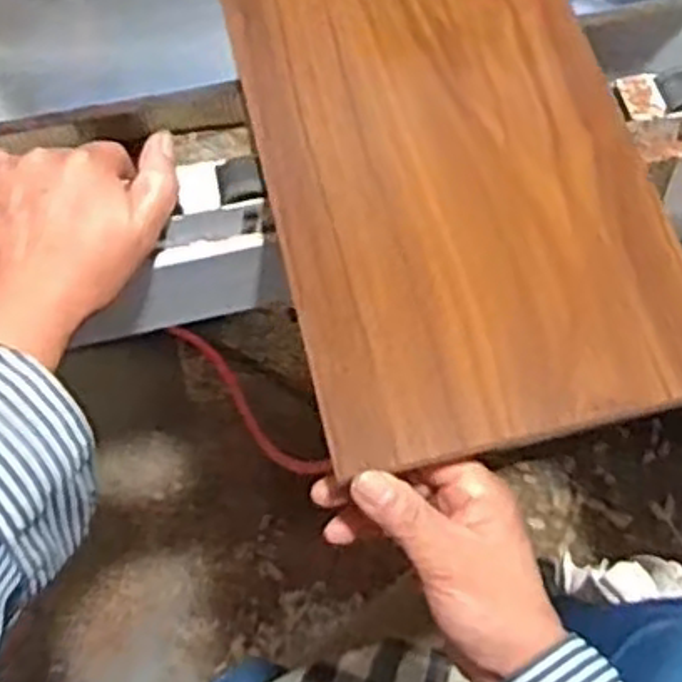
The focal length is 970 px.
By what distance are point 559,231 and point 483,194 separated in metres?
0.043

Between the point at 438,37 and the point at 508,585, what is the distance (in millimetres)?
303

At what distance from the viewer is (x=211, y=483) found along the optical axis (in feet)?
4.609

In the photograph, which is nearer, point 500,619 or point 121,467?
point 500,619

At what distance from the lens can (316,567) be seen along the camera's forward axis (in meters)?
1.358

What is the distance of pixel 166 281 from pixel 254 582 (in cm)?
86.3

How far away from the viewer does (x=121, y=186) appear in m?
0.495

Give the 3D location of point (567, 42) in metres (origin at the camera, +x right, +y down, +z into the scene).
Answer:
(0.126, -0.166, 0.535)

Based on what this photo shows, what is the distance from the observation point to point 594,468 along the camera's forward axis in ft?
4.676

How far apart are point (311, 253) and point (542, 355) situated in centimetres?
12.2

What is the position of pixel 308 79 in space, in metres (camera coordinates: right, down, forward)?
(-0.017, -0.143, 0.534)

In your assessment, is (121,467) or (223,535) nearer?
(223,535)

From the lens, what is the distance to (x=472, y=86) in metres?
0.526

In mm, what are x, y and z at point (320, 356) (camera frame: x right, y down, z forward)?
(-9, 7, 451)

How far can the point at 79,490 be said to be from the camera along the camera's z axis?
0.465 meters

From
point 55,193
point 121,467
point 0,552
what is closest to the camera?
point 0,552

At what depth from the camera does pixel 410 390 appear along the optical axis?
440 millimetres

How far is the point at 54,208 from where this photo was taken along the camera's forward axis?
485 mm

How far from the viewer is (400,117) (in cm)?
51.8

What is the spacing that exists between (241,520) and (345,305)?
0.962 m

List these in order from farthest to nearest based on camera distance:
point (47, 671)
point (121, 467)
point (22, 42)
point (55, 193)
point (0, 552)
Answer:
1. point (121, 467)
2. point (47, 671)
3. point (22, 42)
4. point (55, 193)
5. point (0, 552)

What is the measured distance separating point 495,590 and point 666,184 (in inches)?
11.06

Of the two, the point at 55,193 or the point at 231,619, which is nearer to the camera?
the point at 55,193
